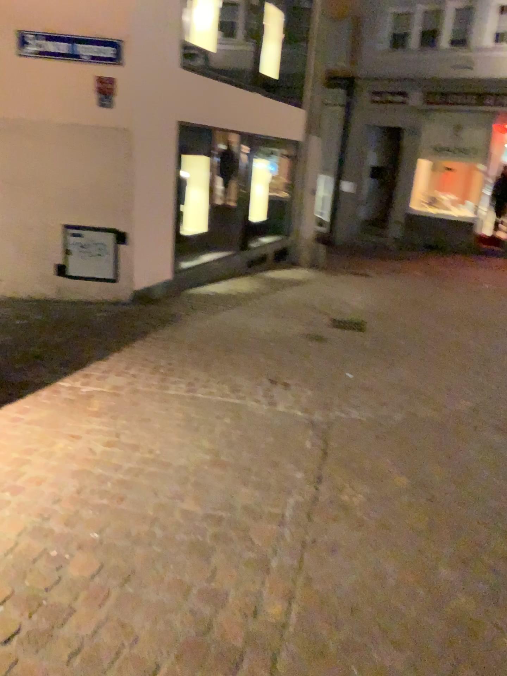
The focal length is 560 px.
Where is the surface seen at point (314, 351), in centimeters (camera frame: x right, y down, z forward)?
(54, 18, 485)

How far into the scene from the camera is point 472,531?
2.29 metres

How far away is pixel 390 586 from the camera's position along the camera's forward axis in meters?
1.94

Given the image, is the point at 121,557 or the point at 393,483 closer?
the point at 121,557

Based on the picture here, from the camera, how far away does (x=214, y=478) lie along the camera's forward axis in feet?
8.45

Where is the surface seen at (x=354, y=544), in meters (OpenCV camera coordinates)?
(0.39, 0.83, 2.18)

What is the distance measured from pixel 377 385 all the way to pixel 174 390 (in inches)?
58.9

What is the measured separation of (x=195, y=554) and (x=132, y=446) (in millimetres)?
915

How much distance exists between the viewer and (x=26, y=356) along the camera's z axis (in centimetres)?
405

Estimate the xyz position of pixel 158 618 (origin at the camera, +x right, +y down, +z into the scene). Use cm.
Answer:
(-29, 88, 171)

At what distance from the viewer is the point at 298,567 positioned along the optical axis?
79.4 inches

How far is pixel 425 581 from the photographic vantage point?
77.5 inches

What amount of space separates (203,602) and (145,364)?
2463 mm

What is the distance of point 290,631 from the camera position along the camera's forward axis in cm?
171

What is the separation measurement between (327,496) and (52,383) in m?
2.00

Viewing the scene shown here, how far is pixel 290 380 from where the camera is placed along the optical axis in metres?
4.07

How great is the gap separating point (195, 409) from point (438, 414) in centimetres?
155

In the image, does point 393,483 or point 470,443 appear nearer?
point 393,483

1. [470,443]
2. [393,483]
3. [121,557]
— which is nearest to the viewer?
[121,557]

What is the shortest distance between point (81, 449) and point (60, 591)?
1.02 m

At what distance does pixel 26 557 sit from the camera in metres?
1.92

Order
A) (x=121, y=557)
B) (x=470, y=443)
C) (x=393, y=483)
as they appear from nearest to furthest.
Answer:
1. (x=121, y=557)
2. (x=393, y=483)
3. (x=470, y=443)
